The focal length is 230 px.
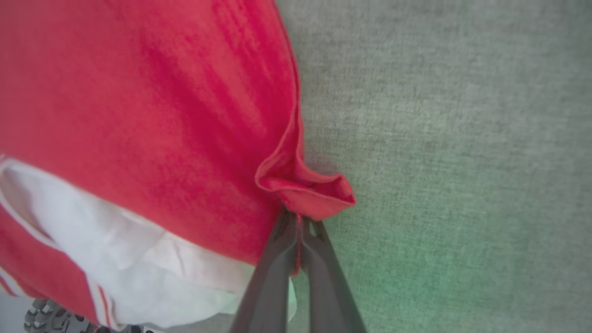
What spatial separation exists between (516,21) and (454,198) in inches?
2.29

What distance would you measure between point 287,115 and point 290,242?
42 mm

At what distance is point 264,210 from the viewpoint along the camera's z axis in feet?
0.29

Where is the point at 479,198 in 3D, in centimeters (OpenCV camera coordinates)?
(6.2, 1.1, 7.5)

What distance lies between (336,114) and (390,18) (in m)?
0.03

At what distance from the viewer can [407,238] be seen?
82mm

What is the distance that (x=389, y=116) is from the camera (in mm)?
76

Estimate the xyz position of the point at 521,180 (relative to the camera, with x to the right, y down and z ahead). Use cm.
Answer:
(7.4, 0.5, 7.2)

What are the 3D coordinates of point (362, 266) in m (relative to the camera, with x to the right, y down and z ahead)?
(0.026, 0.039, 0.088)

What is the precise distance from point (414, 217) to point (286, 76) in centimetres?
6.6

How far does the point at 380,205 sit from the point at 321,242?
0.03 m

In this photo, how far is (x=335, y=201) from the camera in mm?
78

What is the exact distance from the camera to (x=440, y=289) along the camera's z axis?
8.6 centimetres

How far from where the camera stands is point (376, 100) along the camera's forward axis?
0.08 meters

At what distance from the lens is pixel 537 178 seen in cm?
7.1

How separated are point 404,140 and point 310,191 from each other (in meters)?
0.04

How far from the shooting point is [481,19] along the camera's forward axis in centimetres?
6.7

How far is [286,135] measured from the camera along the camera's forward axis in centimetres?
7.7
